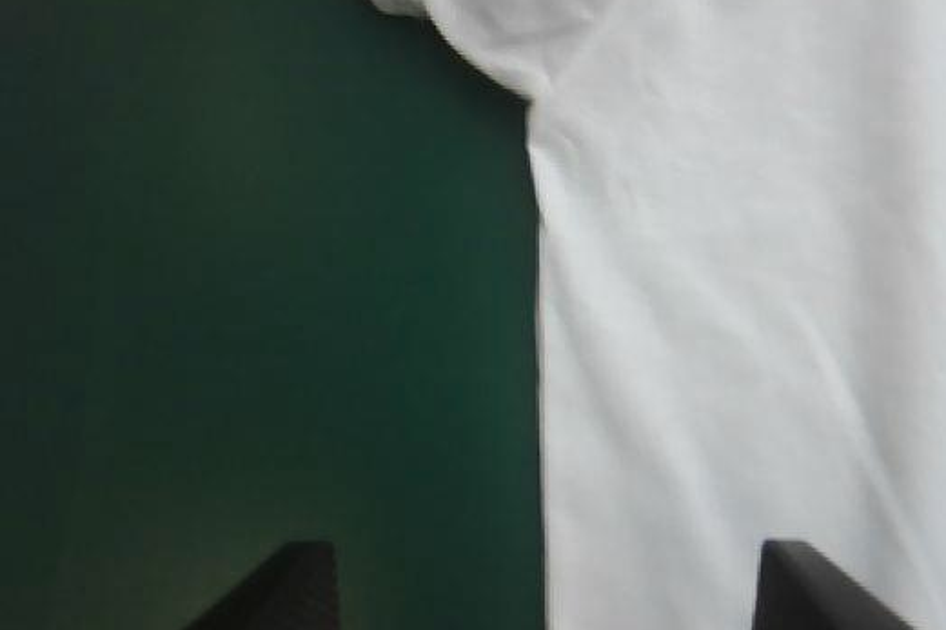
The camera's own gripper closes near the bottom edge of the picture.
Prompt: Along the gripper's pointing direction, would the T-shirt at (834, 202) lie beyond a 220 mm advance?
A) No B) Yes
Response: A

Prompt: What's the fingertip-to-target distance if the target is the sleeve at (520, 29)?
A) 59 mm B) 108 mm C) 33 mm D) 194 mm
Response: D

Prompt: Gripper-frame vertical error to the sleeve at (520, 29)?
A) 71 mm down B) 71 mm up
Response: B

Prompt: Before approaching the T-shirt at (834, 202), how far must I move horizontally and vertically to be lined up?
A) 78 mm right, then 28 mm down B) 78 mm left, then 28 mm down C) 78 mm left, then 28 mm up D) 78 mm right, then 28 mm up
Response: D

